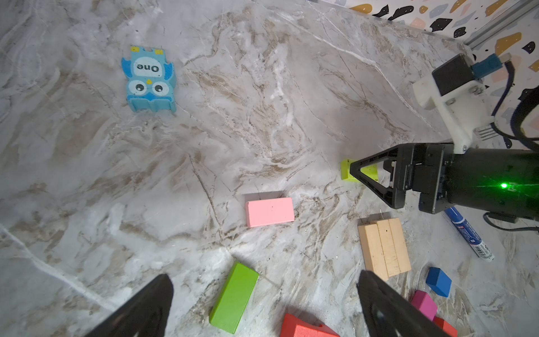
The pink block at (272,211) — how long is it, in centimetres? about 6.2 centimetres
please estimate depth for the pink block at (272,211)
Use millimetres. about 239 millimetres
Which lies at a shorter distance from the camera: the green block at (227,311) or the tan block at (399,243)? the green block
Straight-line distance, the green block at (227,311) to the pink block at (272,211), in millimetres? about 111 millimetres
